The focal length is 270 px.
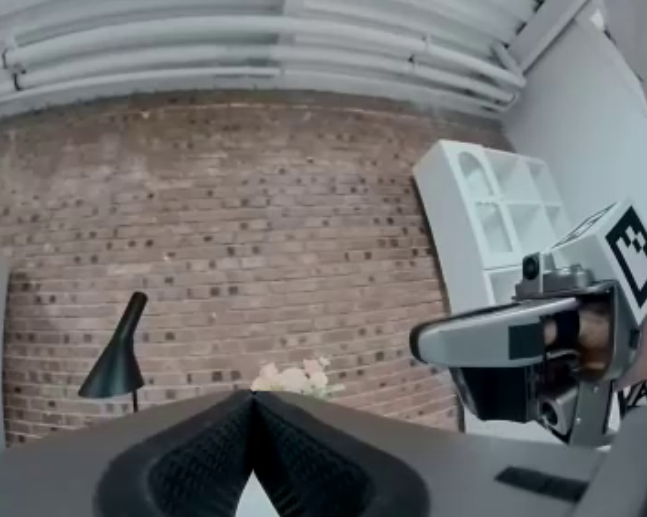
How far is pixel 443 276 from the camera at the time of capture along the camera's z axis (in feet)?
4.951

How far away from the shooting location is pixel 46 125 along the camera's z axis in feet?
3.242

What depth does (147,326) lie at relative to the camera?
949mm

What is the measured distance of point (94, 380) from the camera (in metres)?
0.406

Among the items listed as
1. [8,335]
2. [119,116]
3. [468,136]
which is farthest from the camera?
[468,136]

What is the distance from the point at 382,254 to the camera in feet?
4.649

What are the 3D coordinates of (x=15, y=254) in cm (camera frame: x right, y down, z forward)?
(-141.2, -1.5, 78.0)

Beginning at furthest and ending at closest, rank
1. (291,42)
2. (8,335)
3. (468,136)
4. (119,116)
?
(468,136) > (291,42) > (119,116) > (8,335)

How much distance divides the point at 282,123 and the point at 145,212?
91.3cm

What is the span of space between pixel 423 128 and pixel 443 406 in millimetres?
1711

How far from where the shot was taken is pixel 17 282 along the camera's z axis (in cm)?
75.9

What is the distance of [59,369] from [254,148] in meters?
1.424

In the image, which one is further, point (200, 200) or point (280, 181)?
point (280, 181)

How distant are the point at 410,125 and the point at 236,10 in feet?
4.371

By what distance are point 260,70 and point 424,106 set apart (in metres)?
1.273

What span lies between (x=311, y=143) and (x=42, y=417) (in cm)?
190.7

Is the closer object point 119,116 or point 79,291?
point 79,291

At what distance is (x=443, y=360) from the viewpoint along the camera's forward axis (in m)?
0.171

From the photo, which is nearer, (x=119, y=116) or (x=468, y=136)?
(x=119, y=116)

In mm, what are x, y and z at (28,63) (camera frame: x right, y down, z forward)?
(-1499, -1108, 740)

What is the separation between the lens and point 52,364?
75.0 cm

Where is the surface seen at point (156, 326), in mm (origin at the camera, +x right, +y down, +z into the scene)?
(-667, 285, 964)

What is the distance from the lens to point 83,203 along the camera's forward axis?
97.3 cm
